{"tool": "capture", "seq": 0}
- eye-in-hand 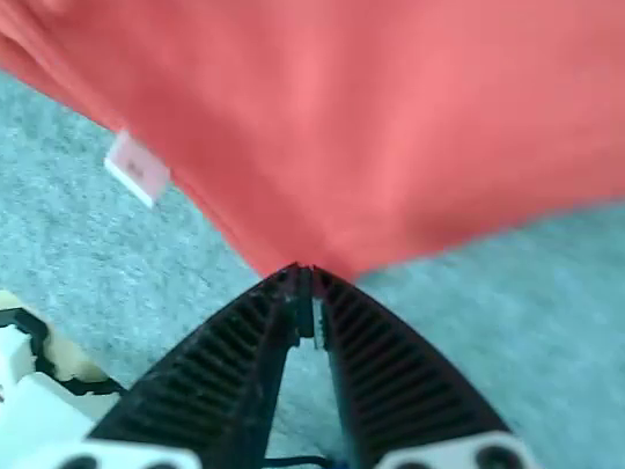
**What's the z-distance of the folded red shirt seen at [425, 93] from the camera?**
~138 millimeters

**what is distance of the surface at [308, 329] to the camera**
~128 millimeters

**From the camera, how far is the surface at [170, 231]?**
~192 millimeters

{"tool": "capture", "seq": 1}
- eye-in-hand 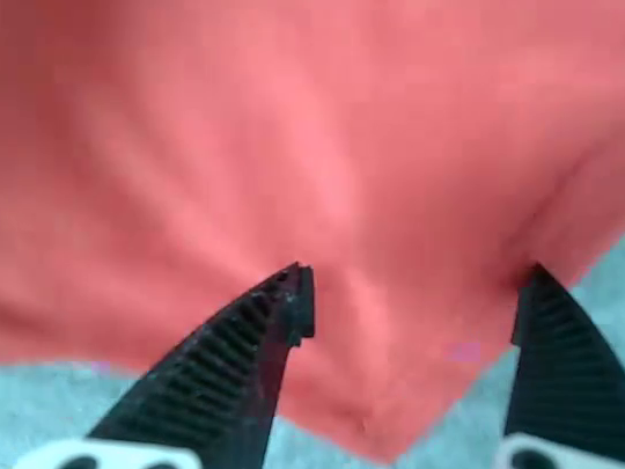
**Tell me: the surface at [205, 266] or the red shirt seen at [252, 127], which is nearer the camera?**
the red shirt seen at [252, 127]

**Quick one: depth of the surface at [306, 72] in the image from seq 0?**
~141 millimeters

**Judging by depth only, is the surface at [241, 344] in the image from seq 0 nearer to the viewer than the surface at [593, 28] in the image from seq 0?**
yes

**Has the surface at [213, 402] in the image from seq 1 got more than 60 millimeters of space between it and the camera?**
yes

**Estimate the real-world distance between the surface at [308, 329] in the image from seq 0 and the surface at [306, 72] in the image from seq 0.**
~68 millimeters

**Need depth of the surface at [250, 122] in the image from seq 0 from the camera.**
~153 millimeters

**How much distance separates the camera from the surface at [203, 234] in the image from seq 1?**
~160 millimeters

